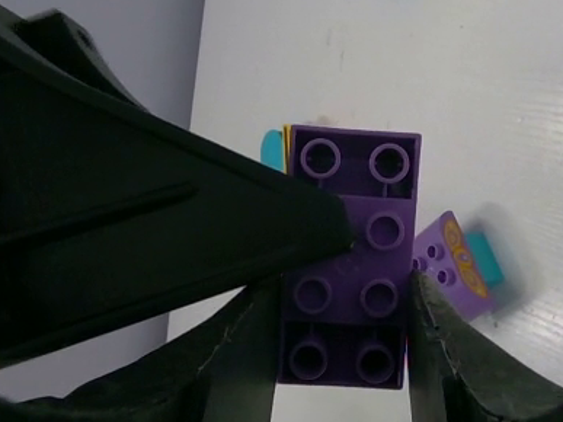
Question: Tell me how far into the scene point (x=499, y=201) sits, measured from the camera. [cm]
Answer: 32.0 cm

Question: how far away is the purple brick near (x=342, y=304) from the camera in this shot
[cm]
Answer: 13.9 cm

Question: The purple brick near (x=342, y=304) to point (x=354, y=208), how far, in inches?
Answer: 0.9 in

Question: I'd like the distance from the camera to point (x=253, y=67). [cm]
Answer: 58.7 cm

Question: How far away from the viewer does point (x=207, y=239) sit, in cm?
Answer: 12.4 cm

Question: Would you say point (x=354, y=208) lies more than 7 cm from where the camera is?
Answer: yes

